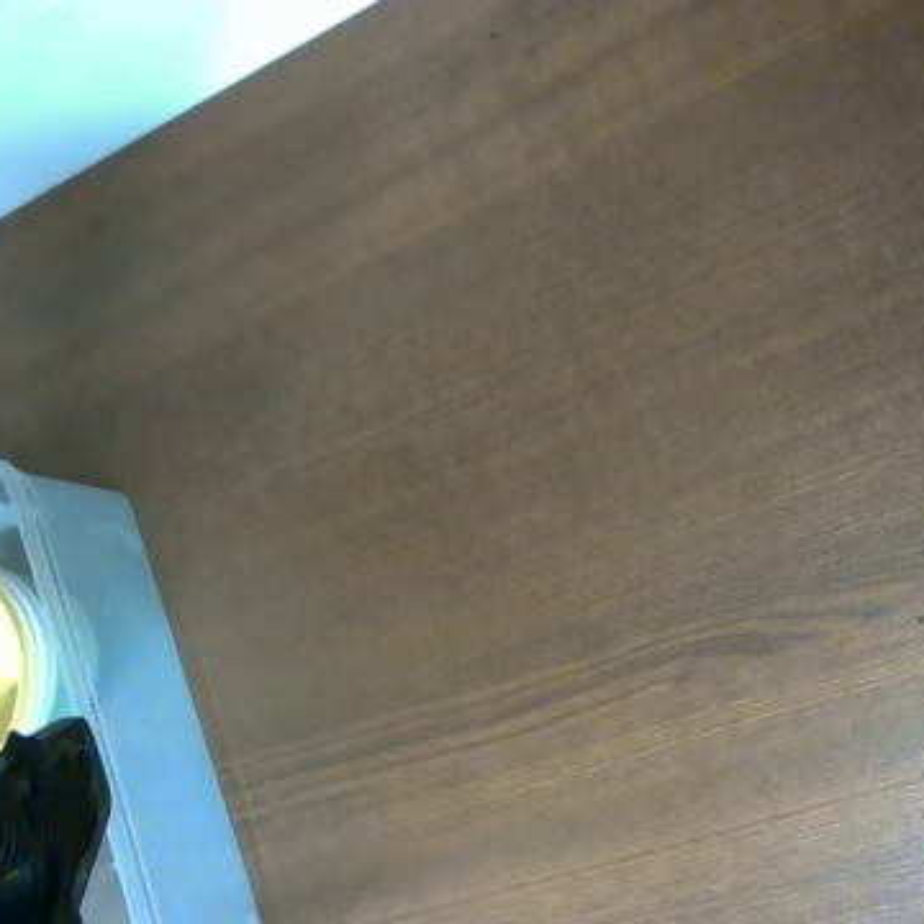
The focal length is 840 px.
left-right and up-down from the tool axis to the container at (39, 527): 23.0 centimetres to the left, then 12.9 centimetres down.
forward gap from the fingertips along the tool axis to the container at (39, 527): 28.4 centimetres.
